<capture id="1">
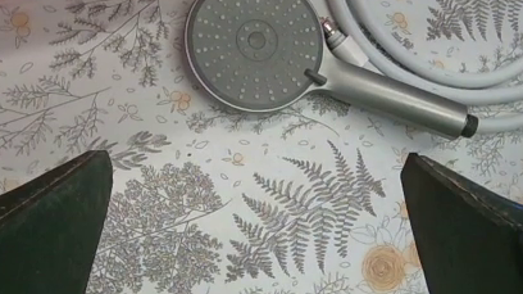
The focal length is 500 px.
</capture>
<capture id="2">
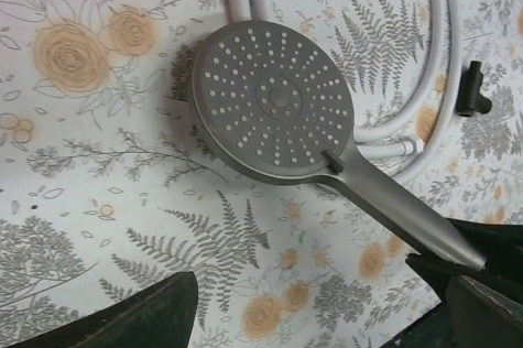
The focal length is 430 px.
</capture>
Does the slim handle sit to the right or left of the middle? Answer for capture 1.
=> Right
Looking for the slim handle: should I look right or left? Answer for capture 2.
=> Right
